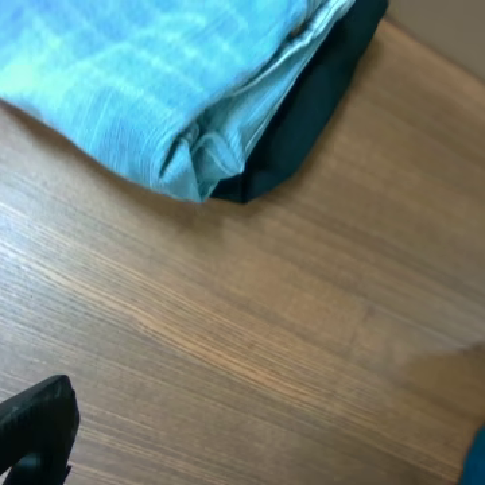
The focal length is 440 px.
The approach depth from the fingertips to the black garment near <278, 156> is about 27 centimetres.
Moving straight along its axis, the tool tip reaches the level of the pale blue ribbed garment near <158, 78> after 20 centimetres.
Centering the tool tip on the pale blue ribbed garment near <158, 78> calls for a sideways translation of 8 centimetres to the left.
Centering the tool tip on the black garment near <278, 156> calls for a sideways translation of 1 centimetre to the left.
